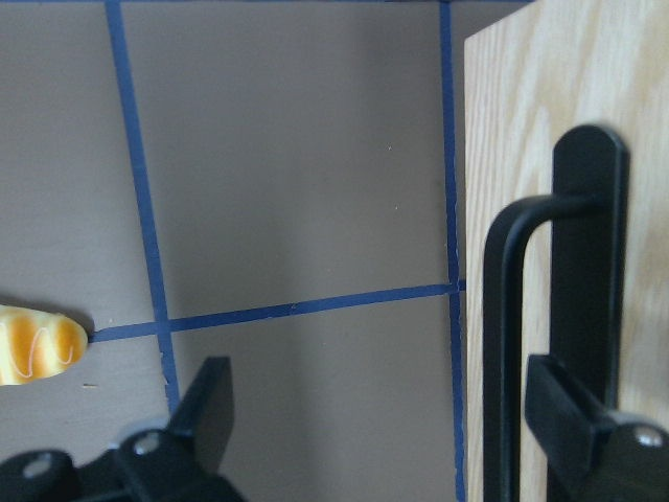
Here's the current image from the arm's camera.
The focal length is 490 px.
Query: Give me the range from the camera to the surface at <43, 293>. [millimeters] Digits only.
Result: 347
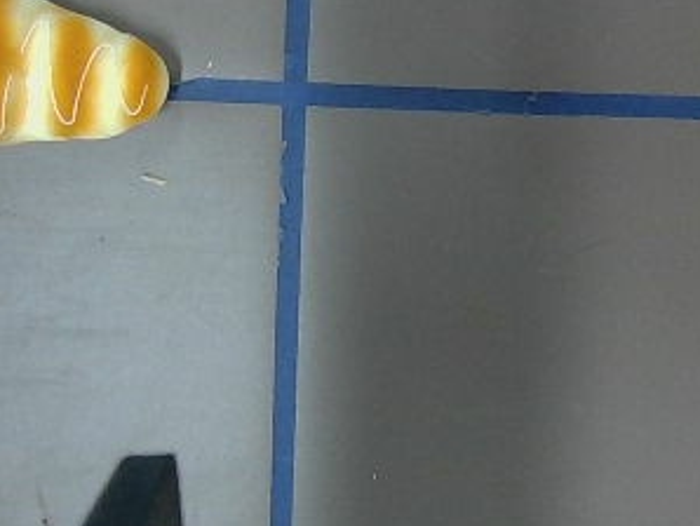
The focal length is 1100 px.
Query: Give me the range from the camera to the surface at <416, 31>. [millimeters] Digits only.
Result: 454
